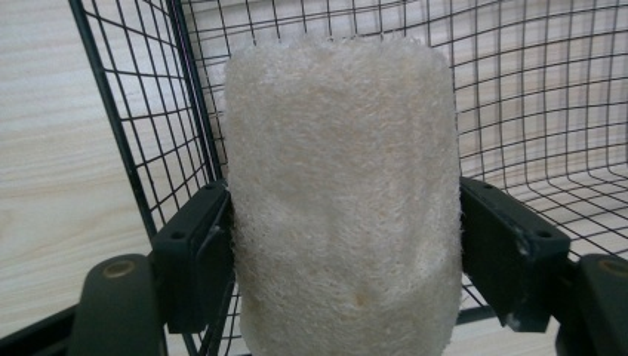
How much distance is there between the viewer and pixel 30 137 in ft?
0.521

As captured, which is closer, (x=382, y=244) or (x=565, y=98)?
(x=382, y=244)

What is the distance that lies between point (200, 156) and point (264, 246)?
0.110 meters

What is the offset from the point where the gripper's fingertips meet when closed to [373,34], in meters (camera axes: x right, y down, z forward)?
(0.021, -0.081, 0.051)

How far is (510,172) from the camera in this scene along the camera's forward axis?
0.192 meters

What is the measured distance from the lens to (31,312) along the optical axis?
0.182 metres

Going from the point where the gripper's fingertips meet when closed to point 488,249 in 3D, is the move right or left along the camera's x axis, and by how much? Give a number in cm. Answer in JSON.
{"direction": "right", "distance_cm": 3.3}

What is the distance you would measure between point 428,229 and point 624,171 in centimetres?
20.9

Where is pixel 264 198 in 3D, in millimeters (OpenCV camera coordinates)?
(-11, 5, 74)

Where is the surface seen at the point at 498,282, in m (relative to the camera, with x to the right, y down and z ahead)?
(0.043, 0.024, 0.075)

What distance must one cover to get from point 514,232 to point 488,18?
0.479 ft

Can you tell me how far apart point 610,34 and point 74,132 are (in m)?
0.291

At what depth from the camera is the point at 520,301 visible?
0.069 m

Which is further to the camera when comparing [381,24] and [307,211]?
[381,24]

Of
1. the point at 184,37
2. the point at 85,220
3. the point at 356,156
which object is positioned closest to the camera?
the point at 356,156

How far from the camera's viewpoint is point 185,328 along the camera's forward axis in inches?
2.72

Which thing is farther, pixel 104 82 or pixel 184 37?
pixel 184 37

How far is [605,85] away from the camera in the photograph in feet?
0.603

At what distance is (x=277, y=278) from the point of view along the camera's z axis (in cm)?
7.5

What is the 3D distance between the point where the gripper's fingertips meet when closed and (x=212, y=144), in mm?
84

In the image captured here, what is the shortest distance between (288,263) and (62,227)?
163mm

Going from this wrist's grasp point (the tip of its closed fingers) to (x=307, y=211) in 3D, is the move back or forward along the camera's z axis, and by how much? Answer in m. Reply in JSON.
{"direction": "back", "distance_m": 0.043}

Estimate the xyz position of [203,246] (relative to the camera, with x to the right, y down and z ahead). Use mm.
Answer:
(-24, 15, 69)

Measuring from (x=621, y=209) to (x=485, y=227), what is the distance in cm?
20.2

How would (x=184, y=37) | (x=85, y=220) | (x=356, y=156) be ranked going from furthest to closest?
1. (x=85, y=220)
2. (x=184, y=37)
3. (x=356, y=156)

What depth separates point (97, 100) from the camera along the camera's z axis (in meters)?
0.158

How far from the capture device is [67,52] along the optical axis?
151 mm
